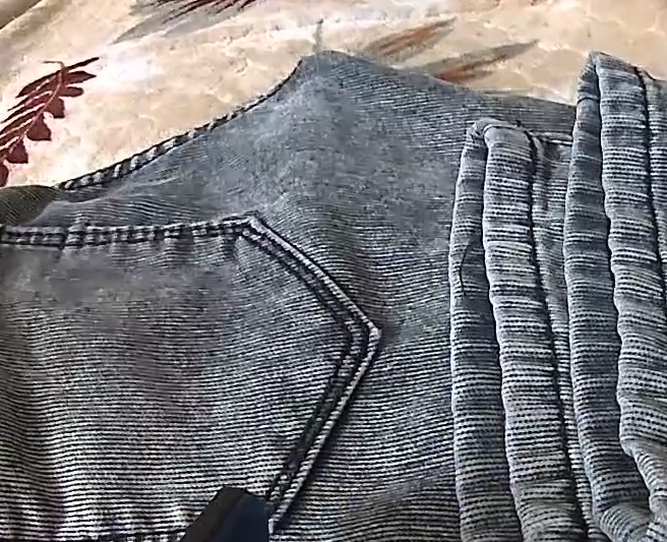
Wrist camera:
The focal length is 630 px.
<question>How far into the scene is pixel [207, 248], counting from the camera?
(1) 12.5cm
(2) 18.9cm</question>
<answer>2</answer>
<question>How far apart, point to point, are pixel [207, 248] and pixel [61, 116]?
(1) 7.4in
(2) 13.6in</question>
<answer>1</answer>
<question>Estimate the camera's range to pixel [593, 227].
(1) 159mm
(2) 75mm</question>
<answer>1</answer>
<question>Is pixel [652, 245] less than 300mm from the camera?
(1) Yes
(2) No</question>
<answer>1</answer>
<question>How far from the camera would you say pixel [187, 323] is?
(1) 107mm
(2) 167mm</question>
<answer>2</answer>
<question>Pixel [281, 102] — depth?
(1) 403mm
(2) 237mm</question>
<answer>2</answer>
